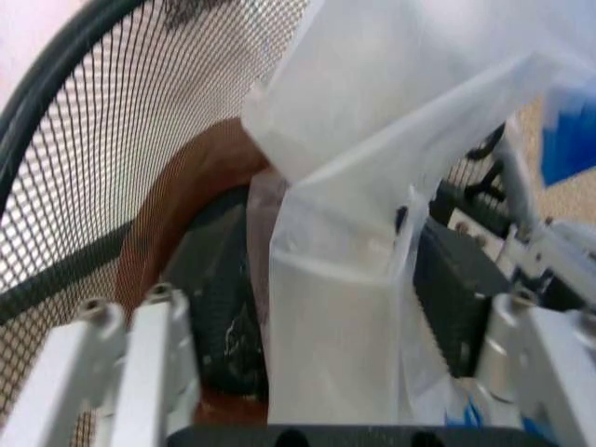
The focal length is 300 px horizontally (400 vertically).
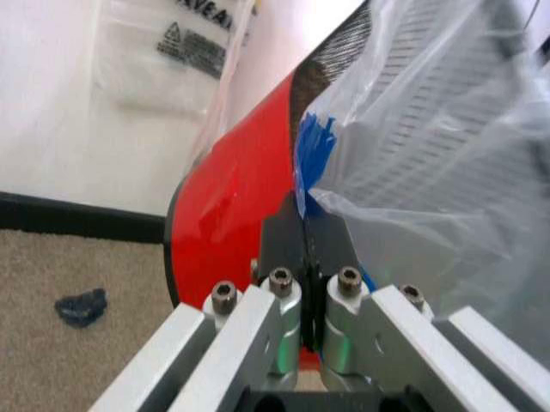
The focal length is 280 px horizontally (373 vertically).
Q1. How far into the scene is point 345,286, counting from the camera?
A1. 91 millimeters

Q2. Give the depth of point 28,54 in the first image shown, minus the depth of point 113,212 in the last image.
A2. -170 millimeters

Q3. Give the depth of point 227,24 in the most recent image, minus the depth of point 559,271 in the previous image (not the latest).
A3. 217 millimeters

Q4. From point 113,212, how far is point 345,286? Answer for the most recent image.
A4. 471 millimeters

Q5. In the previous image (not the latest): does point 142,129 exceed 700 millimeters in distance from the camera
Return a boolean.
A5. false

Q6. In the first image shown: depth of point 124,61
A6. 333 millimeters

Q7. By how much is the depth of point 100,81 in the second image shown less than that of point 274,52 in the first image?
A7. 102 millimeters

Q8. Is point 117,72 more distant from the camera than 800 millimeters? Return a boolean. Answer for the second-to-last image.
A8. false

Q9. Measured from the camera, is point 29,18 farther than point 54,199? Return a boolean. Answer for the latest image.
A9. false

